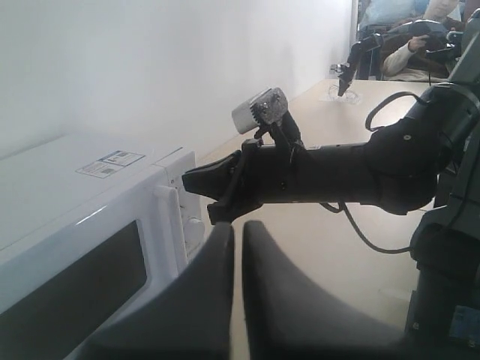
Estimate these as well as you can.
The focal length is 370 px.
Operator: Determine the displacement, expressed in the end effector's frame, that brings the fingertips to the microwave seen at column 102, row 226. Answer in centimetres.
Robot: 17.6 left / 17.1 down / 31.6 forward
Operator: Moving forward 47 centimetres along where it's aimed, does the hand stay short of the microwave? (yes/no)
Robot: No
